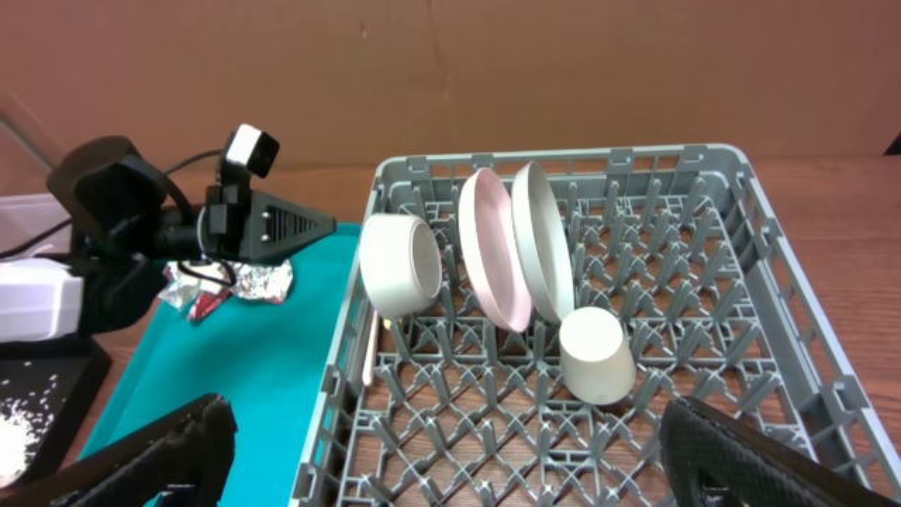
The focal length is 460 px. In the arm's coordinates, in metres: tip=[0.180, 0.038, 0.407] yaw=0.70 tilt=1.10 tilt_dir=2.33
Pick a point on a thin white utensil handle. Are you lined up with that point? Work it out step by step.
Thin white utensil handle: pixel (369, 358)
Where the gripper would land if lowered vertically: below the image
Error right in the image: about -0.135 m
Error up in the image: about 0.197 m
Image right, in the arm's axes = (cos(yaw), sin(yaw)) = (cos(0.70), sin(0.70)) = (0.765, 0.644)
Image up, in the arm's axes = (-sin(yaw), cos(yaw)) = (-0.644, 0.765)
Move = error right * image right + error up * image up = -0.135 * (0.765, 0.644) + 0.197 * (-0.644, 0.765) = (-0.230, 0.064) m
Goal = tip + move = (0.180, 0.038) + (-0.230, 0.064) = (-0.050, 0.102) m
Length of the move = sqrt((-0.230)^2 + 0.064^2) = 0.239 m
Lined up (within 0.02 m)? 0.239 >= 0.02, so no
